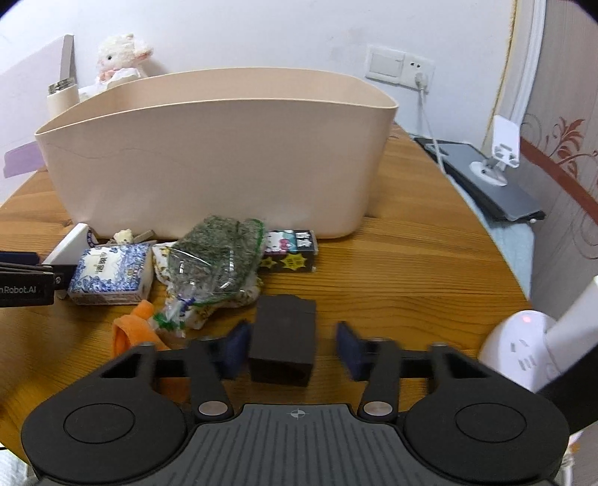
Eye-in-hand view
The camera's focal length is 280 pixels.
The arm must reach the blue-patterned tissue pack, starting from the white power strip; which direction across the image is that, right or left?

left

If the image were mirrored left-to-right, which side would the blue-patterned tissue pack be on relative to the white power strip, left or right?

right

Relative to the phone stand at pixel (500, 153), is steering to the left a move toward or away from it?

away from

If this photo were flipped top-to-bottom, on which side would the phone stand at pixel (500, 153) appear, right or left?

right

